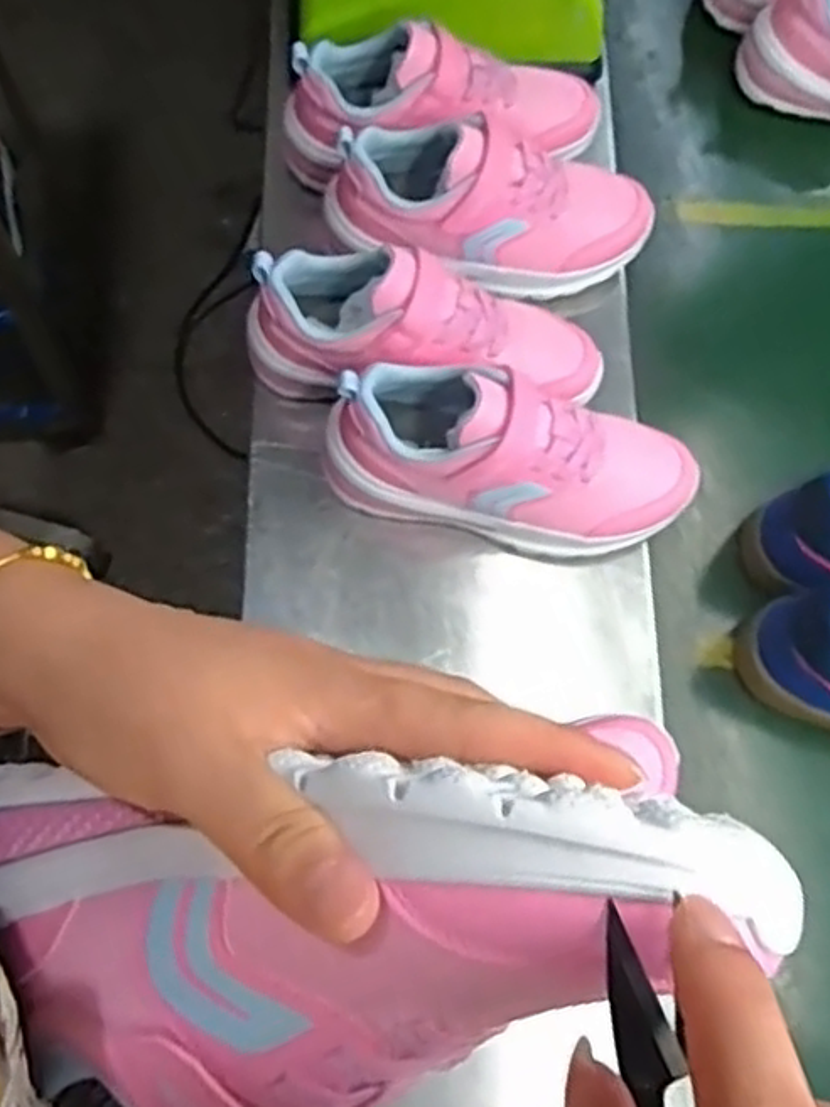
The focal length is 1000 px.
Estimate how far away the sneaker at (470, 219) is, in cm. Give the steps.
Edges: (340, 147), (648, 239)
True span across the view ≈ 21.9 cm
Apparent span = sqrt((648 - 340)^2 + (239 - 147)^2) = 321 px
Distance from the camera = focal length * true span / apparent span = 1000 * 21.9 / 321 = 68.2 cm
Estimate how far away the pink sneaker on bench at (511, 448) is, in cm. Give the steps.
Edges: (329, 410), (689, 503)
True span across the view ≈ 22.9 cm
Apparent span = sqrt((689 - 329)^2 + (503 - 410)^2) = 372 px
Distance from the camera = focal length * true span / apparent span = 1000 * 22.9 / 372 = 61.6 cm
